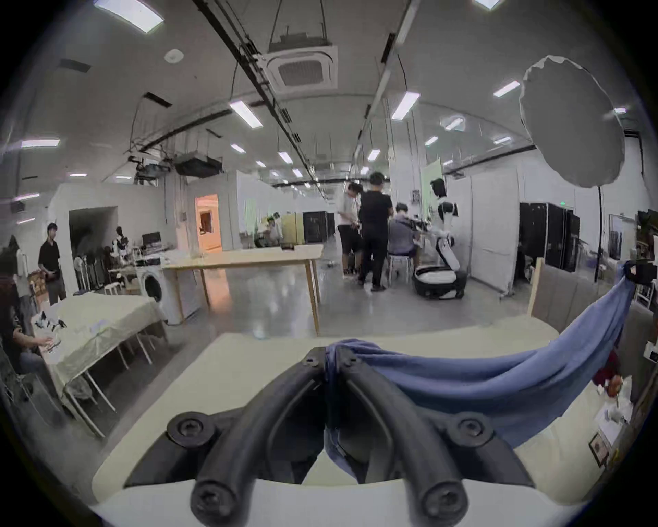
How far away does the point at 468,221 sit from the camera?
9.269ft

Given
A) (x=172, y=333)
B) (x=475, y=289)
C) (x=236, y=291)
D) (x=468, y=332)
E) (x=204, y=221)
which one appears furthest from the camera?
(x=204, y=221)

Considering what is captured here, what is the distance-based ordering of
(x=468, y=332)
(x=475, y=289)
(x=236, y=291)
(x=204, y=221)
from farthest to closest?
(x=204, y=221) → (x=236, y=291) → (x=475, y=289) → (x=468, y=332)

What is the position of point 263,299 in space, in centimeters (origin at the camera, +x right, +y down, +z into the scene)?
(-98.3, 51.7, 276.1)

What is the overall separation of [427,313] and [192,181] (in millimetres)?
8233

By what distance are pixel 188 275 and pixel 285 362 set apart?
2.06m

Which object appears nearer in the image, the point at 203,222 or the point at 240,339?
the point at 240,339

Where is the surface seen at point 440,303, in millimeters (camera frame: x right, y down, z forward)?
(1396, 497, 2161)

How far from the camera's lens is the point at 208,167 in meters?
5.16

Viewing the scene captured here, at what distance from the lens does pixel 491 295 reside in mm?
2120

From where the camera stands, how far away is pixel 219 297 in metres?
2.82

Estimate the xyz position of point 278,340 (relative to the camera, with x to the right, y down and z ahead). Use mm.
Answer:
(-268, 402, 956)

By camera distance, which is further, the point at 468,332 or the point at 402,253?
the point at 402,253

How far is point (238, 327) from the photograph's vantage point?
6.333ft

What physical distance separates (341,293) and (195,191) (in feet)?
22.28

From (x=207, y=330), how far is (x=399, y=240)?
281.6cm

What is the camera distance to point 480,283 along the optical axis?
2.61m

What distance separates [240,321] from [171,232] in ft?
19.98

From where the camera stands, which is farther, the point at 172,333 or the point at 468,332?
the point at 172,333

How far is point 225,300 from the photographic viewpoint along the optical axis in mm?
2715

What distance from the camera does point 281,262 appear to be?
63.29 inches

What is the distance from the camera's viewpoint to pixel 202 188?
588.1 centimetres

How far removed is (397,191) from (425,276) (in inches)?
151.17
